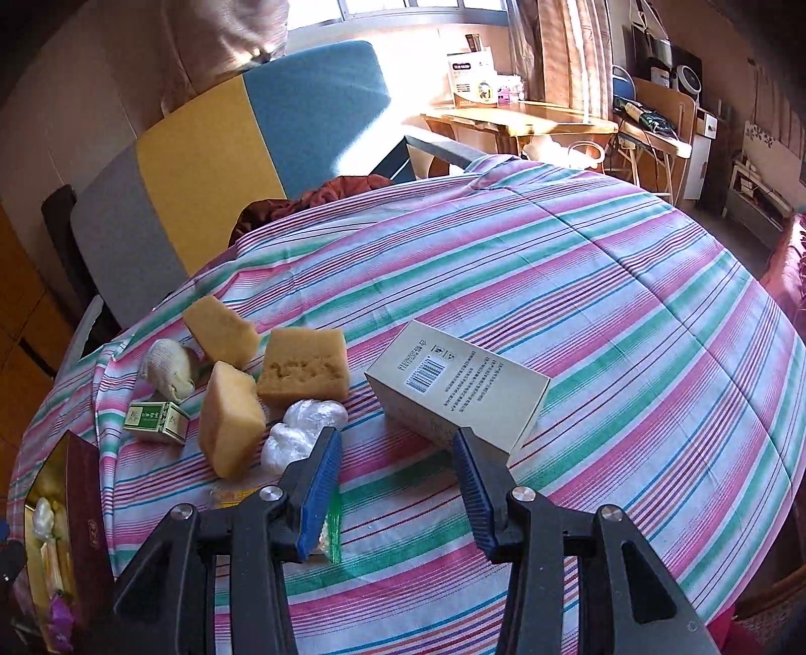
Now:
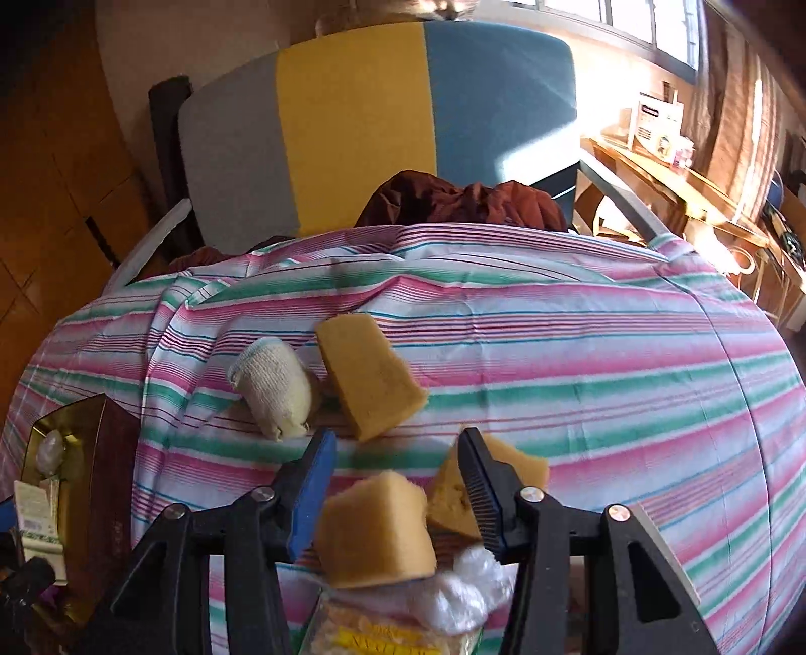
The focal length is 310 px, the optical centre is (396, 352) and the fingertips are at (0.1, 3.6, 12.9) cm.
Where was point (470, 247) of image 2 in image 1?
[290, 234]
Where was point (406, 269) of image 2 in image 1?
[241, 264]
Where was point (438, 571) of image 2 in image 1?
[270, 426]
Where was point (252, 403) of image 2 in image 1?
[157, 384]
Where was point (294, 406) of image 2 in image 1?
[178, 367]
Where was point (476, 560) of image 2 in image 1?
[295, 409]
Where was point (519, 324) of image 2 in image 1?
[329, 266]
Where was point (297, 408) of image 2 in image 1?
[181, 368]
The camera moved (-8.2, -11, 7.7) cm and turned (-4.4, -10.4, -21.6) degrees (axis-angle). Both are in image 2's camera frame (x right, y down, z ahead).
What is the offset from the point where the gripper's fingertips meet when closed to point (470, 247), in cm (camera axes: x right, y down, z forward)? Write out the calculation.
In image 1: (290, 234)
Lens distortion: too large to triangulate
Depth ≈ 29.4 cm
Right of the camera ≈ 7.5 cm
Down from the camera ≈ -10.6 cm
Offset = (right, down, depth) - fingertips = (7.5, -10.6, 29.4) - (0.1, 3.6, 12.9) = (7.4, -14.2, 16.5) cm
Is that point where the fingertips would close? no
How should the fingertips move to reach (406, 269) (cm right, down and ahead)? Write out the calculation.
In image 1: (241, 264)
Lens distortion: too large to triangulate
Depth ≈ 27.5 cm
Right of the camera = (x - centre x) * depth / focal length = (406 - 396) * 27.5 / 310 = 0.9 cm
Down from the camera = (y - centre y) * depth / focal length = (269 - 352) * 27.5 / 310 = -7.4 cm
Offset = (right, down, depth) - fingertips = (0.9, -7.4, 27.5) - (0.1, 3.6, 12.9) = (0.8, -11.0, 14.6) cm
Is that point where the fingertips would close? no
